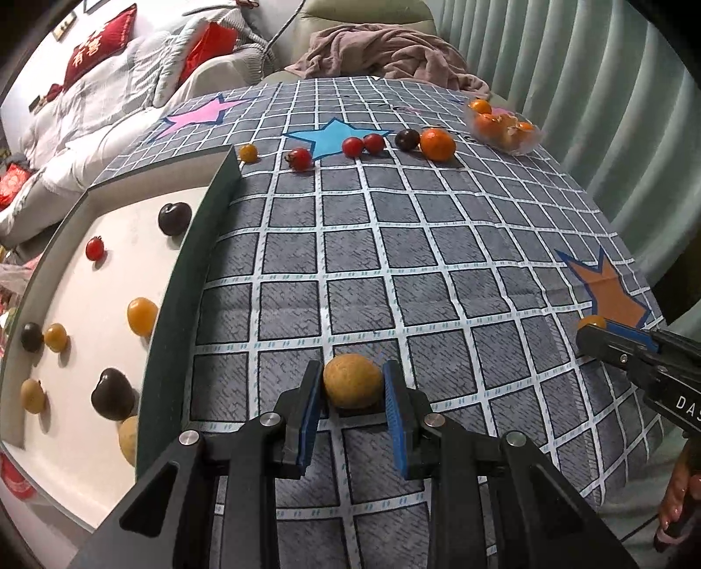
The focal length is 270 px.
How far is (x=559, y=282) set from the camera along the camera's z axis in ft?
0.563

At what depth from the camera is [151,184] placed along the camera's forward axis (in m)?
0.198

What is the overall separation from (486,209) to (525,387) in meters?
0.156

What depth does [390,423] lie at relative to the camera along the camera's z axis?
9.3 cm

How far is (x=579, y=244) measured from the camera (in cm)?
20.3

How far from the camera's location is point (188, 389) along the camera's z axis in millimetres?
118

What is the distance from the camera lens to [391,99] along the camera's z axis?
0.376 meters

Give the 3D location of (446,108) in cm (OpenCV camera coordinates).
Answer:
(17.0, -35.2, 38.6)

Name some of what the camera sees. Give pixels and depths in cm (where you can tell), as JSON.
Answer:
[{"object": "tan round fruit", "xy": [352, 381], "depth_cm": 10.3}, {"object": "dark plum", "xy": [407, 139], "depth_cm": 24.5}, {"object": "tangerine", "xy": [437, 142], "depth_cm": 23.0}, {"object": "yellow fruit", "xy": [248, 153], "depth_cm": 22.8}, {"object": "white tray", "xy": [79, 280]}]

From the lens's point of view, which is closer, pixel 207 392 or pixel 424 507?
pixel 424 507

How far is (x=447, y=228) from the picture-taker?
192mm

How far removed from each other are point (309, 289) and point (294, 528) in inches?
5.03

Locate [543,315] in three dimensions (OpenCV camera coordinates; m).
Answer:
(0.131, 0.011, 0.153)

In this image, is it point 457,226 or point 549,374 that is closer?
point 549,374

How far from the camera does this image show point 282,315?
145mm

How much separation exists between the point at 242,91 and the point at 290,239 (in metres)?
0.532

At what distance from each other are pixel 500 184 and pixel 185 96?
1010 millimetres

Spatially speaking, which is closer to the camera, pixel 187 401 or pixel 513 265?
pixel 187 401
